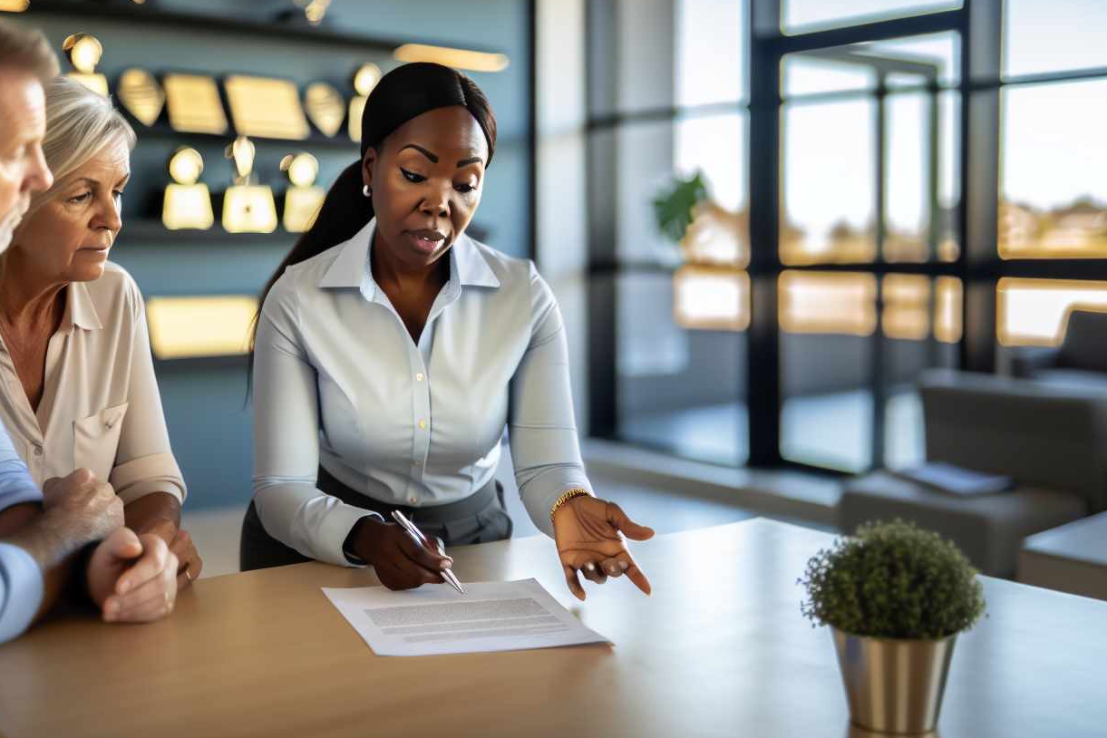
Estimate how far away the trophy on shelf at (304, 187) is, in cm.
499.6
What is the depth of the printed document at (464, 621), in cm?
127.5
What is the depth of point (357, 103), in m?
5.203
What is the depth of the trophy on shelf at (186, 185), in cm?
466.8
